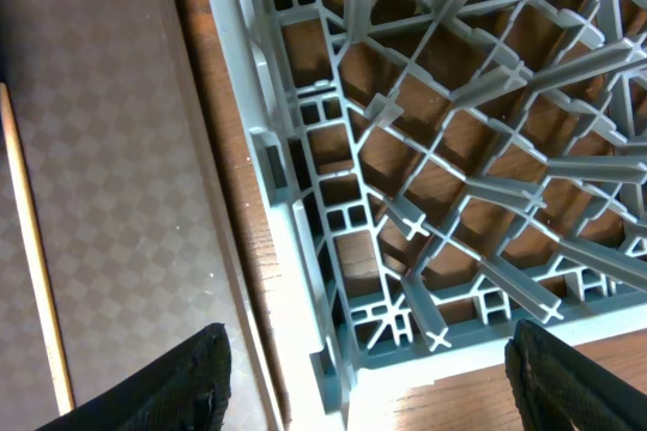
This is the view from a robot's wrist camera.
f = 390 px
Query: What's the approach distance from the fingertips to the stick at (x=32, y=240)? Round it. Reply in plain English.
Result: 15 centimetres.
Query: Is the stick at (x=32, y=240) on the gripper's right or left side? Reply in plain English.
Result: The stick at (x=32, y=240)? left.
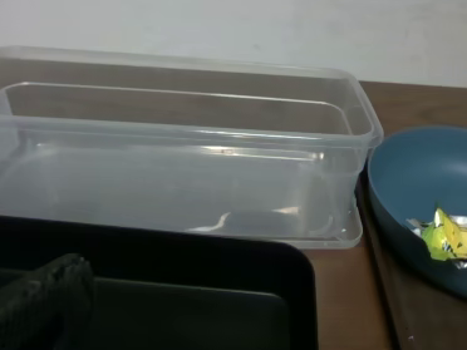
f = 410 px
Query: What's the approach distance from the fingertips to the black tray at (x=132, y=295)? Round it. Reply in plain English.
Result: 12 centimetres.
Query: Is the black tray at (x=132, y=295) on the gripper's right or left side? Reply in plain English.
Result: The black tray at (x=132, y=295)? left.
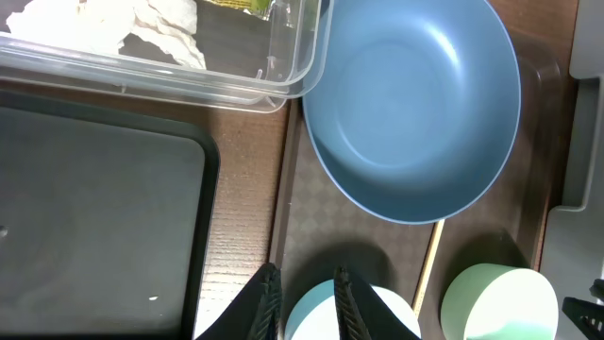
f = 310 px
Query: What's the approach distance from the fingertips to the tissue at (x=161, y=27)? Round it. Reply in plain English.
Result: 16 centimetres.
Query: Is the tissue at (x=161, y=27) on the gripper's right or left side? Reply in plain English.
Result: The tissue at (x=161, y=27)? left.
